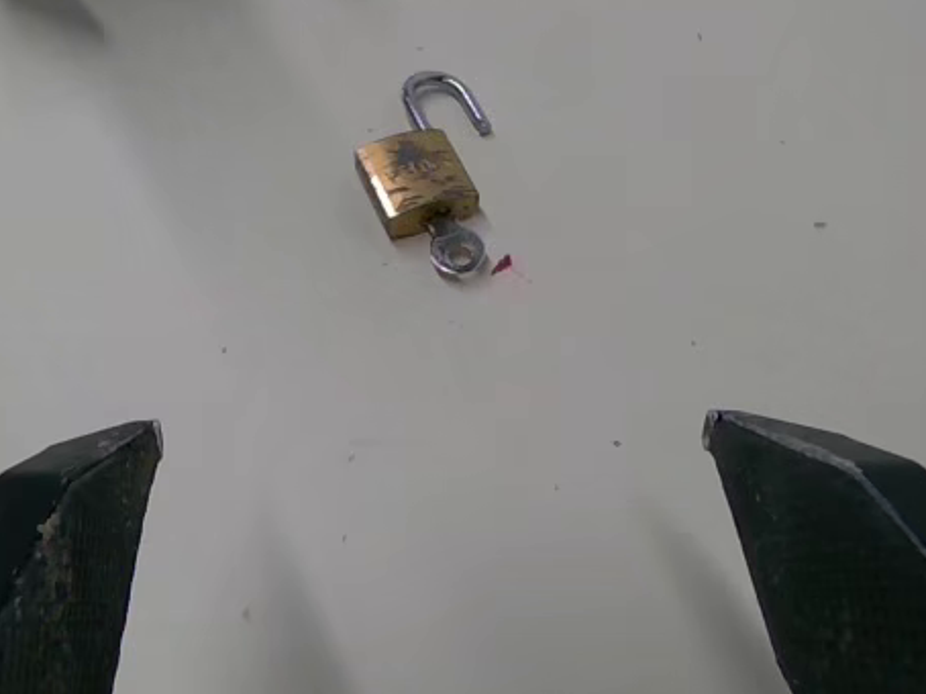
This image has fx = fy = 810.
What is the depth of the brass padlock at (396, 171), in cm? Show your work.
Actual size ≈ 2.6 cm
Opposite edges: (357, 169), (467, 175)
Size in pixels = √((467 - 357)² + (175 - 169)²) = 110 px
Distance = focal length · actual size / size in pixels = 810 · 2.6 / 110 = 19.1 cm
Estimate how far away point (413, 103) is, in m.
0.207
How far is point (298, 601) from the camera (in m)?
0.151
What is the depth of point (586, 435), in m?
0.165
